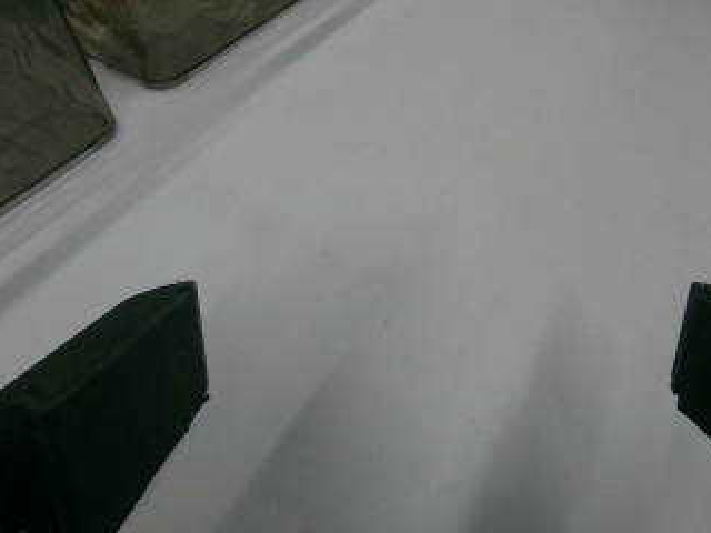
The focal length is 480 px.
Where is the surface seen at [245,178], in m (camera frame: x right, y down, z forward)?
(-0.039, -0.031, 0.176)

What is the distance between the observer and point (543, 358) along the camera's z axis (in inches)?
5.25

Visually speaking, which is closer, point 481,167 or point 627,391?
point 627,391

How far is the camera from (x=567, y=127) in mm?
193

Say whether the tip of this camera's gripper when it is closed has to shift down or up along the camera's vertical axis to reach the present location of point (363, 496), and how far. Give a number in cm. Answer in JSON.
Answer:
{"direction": "down", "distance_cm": 4.7}

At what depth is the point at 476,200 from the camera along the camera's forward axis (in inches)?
6.65

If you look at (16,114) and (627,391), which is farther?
(16,114)

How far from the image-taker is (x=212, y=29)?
8.14 inches

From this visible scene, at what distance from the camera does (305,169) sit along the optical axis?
178mm

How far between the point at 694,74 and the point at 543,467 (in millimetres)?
210

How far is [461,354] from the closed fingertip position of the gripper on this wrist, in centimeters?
3.0

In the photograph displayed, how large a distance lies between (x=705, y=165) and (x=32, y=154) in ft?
0.80

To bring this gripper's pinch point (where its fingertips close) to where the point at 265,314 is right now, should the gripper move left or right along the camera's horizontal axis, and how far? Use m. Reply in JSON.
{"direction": "left", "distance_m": 0.045}

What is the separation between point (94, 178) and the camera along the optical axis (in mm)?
176

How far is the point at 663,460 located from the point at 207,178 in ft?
0.54

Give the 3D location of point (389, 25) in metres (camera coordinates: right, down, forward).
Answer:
(0.017, -0.120, 0.239)

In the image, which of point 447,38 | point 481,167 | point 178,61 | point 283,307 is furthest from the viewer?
point 447,38

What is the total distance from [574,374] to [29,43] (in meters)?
0.18

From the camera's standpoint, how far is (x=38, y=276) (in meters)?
0.15

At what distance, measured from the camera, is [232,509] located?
113mm

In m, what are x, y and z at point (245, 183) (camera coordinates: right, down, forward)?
(-0.038, -0.029, 0.174)

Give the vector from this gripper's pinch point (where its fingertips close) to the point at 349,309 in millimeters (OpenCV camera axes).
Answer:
(-20, 5, 31)

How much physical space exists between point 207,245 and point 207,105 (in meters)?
0.07

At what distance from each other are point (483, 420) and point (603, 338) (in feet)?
0.15

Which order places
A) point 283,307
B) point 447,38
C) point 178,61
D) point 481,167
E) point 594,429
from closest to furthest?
1. point 594,429
2. point 283,307
3. point 481,167
4. point 178,61
5. point 447,38

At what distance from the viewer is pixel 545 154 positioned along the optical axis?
0.602 ft

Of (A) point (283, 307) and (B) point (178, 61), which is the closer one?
(A) point (283, 307)
